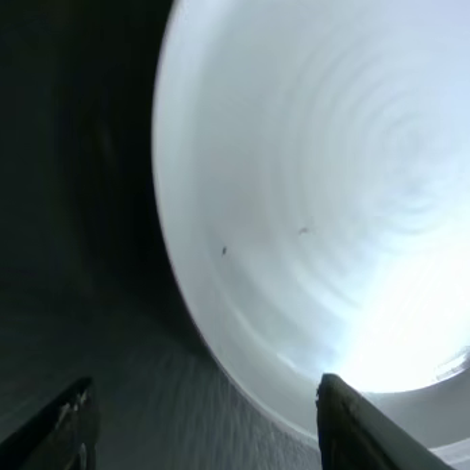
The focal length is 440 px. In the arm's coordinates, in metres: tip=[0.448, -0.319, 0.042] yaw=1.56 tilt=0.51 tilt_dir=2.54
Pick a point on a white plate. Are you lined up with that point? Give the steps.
White plate: pixel (397, 141)
Spot straight below the gripper: (168, 348)
Gap right in the picture ≈ 0.079 m
Gap up in the picture ≈ 0.068 m
Picture right, in the arm's axes = (cos(yaw), sin(yaw)) = (cos(1.56), sin(1.56)) = (0.011, 1.000)
Picture up, in the arm's axes = (-sin(yaw), cos(yaw)) = (-1.000, 0.011)
Move = gap right × picture right + gap up × picture up = 0.079 × (0.011, 1.000) + 0.068 × (-1.000, 0.011) = (-0.067, 0.080) m
New position = tip + move = (0.448, -0.319) + (-0.067, 0.080) = (0.381, -0.239) m
Distance to move = √((-0.067)² + 0.080²) = 0.104 m
Lined up (within 0.02 m)? 0.104 ≥ 0.02, so no
